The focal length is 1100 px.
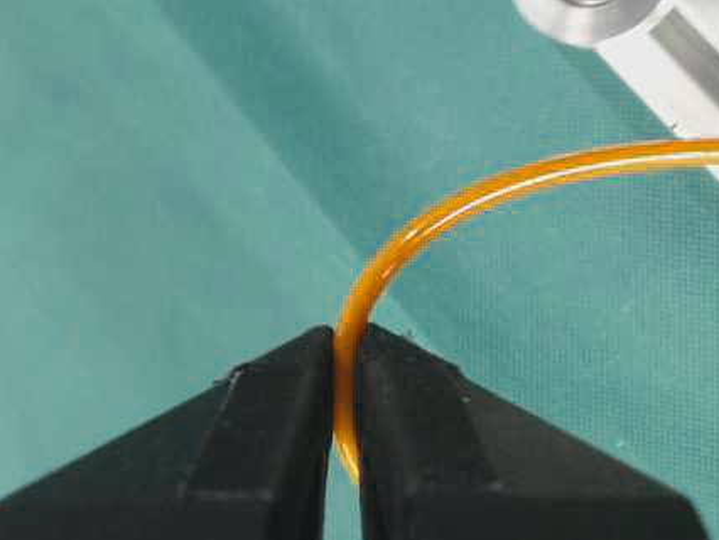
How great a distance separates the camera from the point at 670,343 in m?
0.269

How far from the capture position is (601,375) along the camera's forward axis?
0.911 feet

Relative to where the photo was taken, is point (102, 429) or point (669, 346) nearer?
point (669, 346)

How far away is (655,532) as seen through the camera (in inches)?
3.06

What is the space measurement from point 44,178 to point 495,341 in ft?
0.485

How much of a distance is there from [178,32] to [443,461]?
9.36 inches

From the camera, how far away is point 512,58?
0.274 metres

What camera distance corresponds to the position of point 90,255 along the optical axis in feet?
1.110

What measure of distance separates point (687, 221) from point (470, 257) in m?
0.056

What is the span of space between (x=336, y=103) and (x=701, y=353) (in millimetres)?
113

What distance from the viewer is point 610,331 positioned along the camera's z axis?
0.275 metres

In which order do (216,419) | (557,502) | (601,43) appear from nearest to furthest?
(557,502) → (216,419) → (601,43)

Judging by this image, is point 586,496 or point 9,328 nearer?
point 586,496

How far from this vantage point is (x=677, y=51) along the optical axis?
0.749ft

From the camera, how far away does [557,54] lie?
0.884 ft

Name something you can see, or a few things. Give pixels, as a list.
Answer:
- rubber (480, 198)

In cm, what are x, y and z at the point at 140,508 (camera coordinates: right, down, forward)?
(-1.6, 1.7, 7.9)

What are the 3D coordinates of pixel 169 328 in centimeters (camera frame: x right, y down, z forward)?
(-5.8, 1.8, 33.1)
